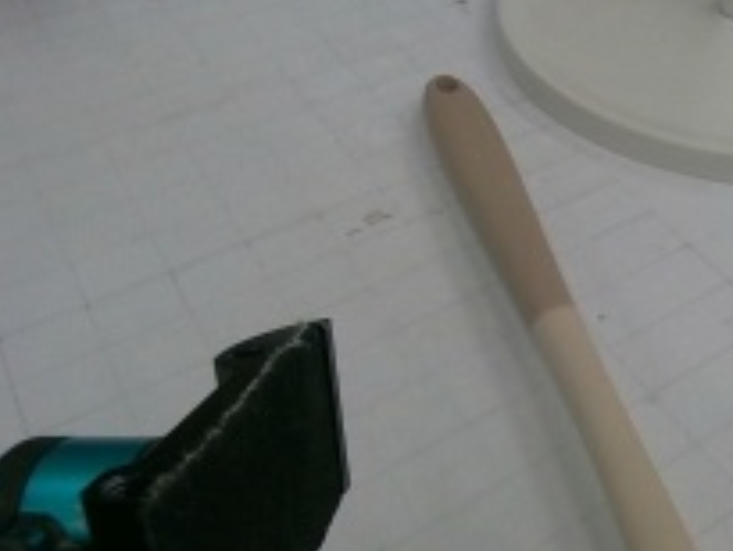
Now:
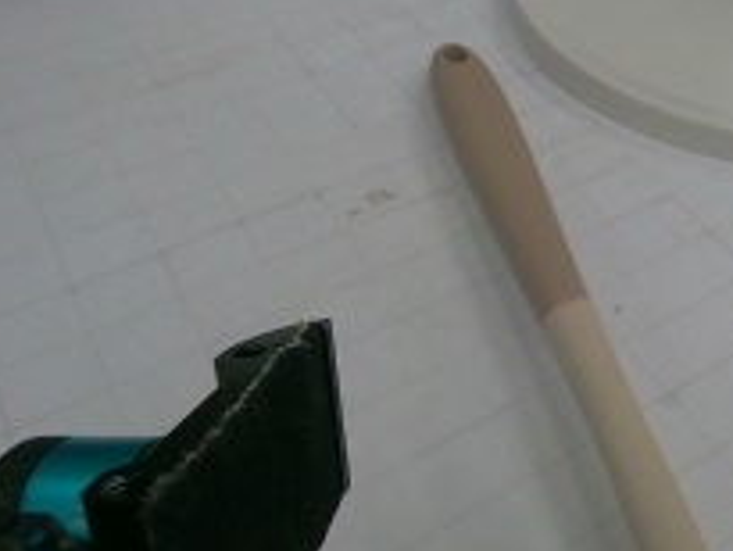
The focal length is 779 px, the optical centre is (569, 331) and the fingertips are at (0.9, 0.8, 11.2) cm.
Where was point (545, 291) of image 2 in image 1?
[533, 299]
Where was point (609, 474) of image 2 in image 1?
[594, 466]
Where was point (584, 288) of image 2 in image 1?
[570, 297]
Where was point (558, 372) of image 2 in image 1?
[546, 375]
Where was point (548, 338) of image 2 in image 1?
[537, 343]
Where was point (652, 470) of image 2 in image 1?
[634, 461]
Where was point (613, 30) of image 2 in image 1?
[595, 61]
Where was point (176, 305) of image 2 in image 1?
[186, 320]
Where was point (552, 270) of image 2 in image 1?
[539, 280]
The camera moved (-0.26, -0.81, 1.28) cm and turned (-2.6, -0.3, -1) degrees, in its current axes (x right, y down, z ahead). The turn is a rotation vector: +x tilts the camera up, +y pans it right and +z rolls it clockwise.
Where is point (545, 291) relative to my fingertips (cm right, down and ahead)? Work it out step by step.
Match in image 1: (533, 299)
Lens distortion: small
Corrected for the turn = (533, 299) rotated by (2.6, 0.3, 1) degrees = (538, 263)
Shift in y = 263 - 291 = -28 px
Pixels from centre = 263 - 331 = -68 px
Depth = (focal length * move down - pixels from centre * move ahead) / shift = (779 * (-0.81) - (-68) * 1.28) / (-28) = (-630.99 - (-87.04)) / (-28) = -543.95 / (-28) = 19.4 cm
Right of the camera = (x - centre x) * depth / focal length = (545 - 569) * 19.4 / 779 = -0.6 cm
Down from the camera = (y - centre y) * depth / focal length = (291 - 331) * 19.4 / 779 = -1.0 cm
Offset = (right, down, depth) - fingertips = (-0.6, -1.0, 19.4) - (0.9, 0.8, 11.2) = (-1.5, -1.8, 8.2) cm
Would closing now pinch that exact spot? no
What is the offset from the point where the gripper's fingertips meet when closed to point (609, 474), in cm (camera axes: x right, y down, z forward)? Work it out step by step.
Match in image 1: (594, 466)
Lens distortion: small
Corrected for the turn = (594, 466) rotated by (2.6, 0.3, 1) degrees = (596, 430)
Shift in y = 430 - 474 = -44 px
Pixels from centre = 430 - 331 = 99 px
Depth = (focal length * move down - pixels from centre * move ahead) / shift = (779 * (-0.81) - 99 * 1.28) / (-44) = (-630.99 - 126.72) / (-44) = -757.71 / (-44) = 17.2 cm
Right of the camera = (x - centre x) * depth / focal length = (609 - 569) * 17.2 / 779 = 0.9 cm
Down from the camera = (y - centre y) * depth / focal length = (474 - 331) * 17.2 / 779 = 3.2 cm
Offset = (right, down, depth) - fingertips = (0.9, 3.2, 17.2) - (0.9, 0.8, 11.2) = (0.0, 2.4, 6.0) cm
Would closing now pinch that exact spot? no
